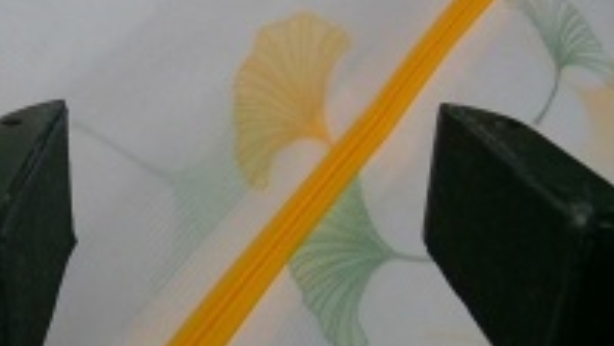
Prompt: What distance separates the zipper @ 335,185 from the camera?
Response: Close to 201 millimetres.

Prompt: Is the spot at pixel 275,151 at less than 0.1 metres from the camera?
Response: no

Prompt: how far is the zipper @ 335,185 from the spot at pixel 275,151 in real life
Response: Approximately 20 millimetres.

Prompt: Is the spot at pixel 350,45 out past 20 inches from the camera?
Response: no

